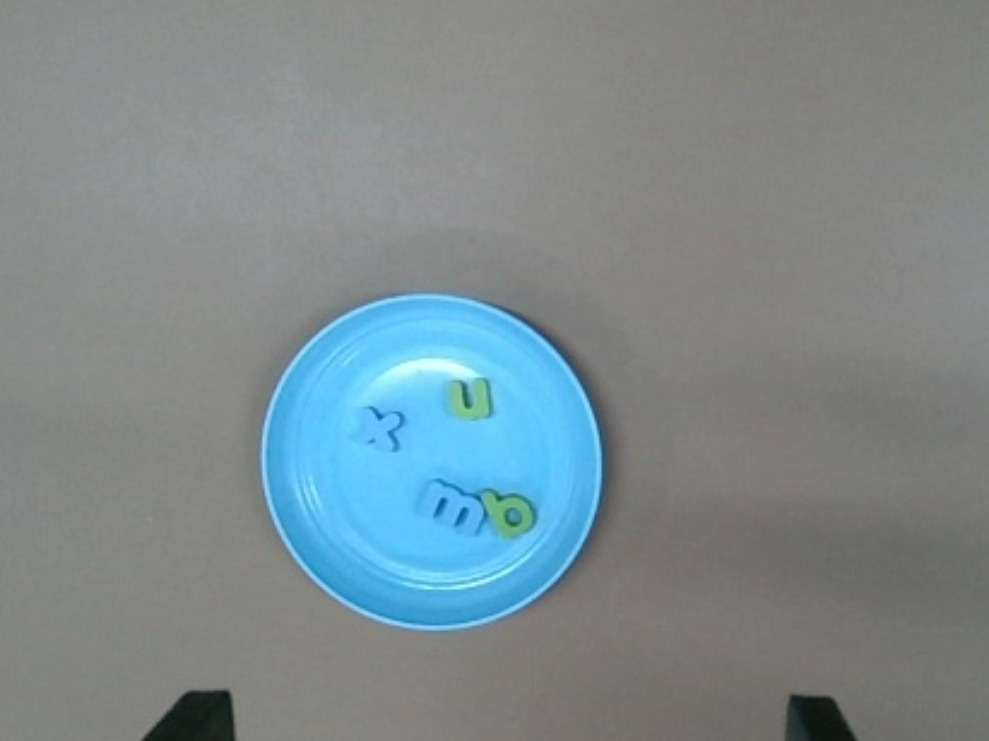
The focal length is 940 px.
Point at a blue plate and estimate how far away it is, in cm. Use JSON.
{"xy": [429, 439], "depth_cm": 56.3}
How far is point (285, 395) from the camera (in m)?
0.544
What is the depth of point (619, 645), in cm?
58.0
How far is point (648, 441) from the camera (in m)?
0.562
